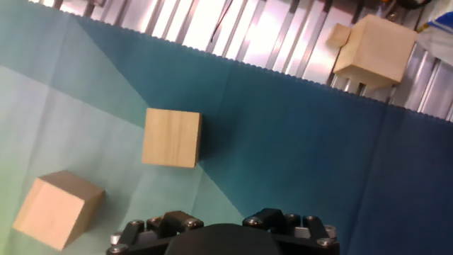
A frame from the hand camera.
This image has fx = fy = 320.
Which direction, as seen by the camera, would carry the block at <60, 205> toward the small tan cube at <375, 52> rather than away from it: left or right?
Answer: Right.
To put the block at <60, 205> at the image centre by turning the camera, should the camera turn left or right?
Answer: Left.
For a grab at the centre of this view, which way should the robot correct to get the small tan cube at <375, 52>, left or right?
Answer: Right.
